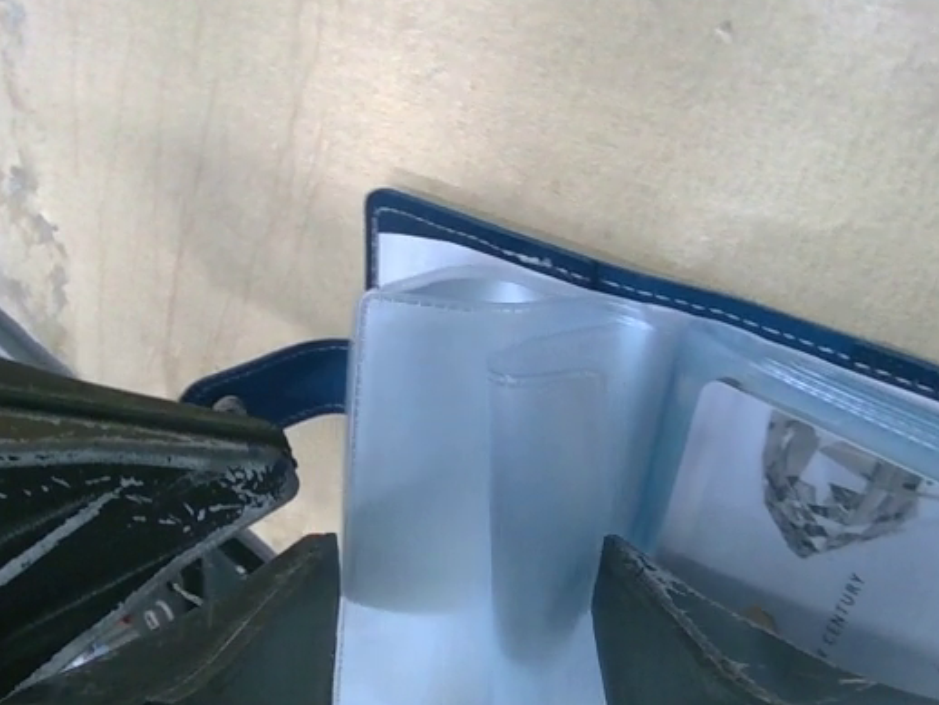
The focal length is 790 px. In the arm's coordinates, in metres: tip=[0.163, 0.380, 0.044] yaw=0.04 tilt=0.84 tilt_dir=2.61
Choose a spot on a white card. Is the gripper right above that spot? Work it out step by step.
White card: at (867, 535)
Going straight down, the gripper lands at: (461, 557)
Offset right in the picture ≈ 0.063 m
Offset up in the picture ≈ 0.020 m
Picture right, in the arm's axes = (cos(yaw), sin(yaw)) = (cos(0.04), sin(0.04)) = (0.999, 0.040)
Picture up, in the arm's axes = (-sin(yaw), cos(yaw)) = (-0.040, 0.999)
Move = offset right × picture right + offset up × picture up = 0.063 × (0.999, 0.040) + 0.020 × (-0.040, 0.999) = (0.062, 0.023) m
New position = tip + move = (0.163, 0.380) + (0.062, 0.023) = (0.225, 0.403) m
Length of the move = √(0.062² + 0.023²) = 0.066 m
Lined up (within 0.02 m)? 0.066 ≥ 0.02, so no
